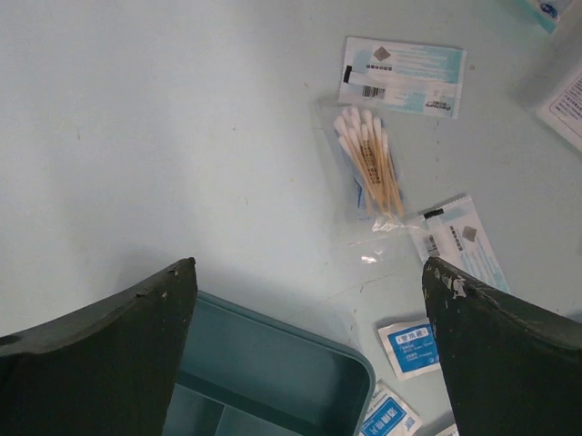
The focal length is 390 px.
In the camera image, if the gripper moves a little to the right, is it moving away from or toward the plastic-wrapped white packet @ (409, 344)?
toward
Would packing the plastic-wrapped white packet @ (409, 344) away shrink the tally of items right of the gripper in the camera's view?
yes
